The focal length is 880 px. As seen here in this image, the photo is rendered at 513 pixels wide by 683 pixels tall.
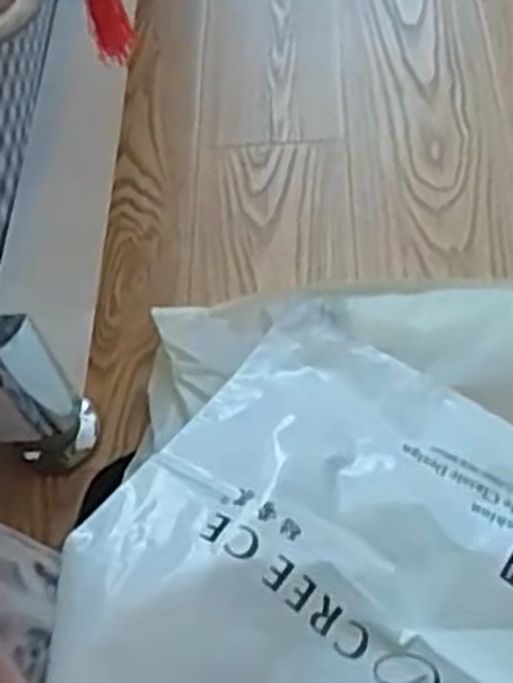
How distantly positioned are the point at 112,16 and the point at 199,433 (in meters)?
0.33

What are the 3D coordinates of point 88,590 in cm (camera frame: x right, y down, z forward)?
(-11.1, 16.1, 59.7)

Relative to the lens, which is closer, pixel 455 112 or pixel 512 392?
pixel 512 392

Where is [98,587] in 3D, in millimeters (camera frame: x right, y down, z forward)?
(-105, 159, 598)

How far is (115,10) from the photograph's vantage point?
0.57 m

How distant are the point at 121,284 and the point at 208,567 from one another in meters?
0.38

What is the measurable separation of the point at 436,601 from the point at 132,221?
507 millimetres

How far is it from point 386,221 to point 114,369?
1.066 feet

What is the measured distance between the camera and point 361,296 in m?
0.85

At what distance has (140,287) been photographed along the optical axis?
908 mm

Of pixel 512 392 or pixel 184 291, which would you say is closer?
pixel 512 392

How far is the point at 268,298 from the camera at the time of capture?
85.8cm

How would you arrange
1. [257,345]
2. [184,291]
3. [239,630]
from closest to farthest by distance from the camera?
[239,630] → [257,345] → [184,291]

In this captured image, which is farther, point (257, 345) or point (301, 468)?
point (257, 345)

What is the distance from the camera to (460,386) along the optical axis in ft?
2.48

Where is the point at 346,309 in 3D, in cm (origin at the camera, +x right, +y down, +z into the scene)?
(8.5, -3.3, 83.3)

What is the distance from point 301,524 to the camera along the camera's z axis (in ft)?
2.14

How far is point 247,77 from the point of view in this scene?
3.596 feet

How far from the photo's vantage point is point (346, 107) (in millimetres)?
1016

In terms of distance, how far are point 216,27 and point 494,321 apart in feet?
1.97

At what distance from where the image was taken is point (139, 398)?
856mm

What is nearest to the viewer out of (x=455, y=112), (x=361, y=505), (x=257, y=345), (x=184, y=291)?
(x=361, y=505)
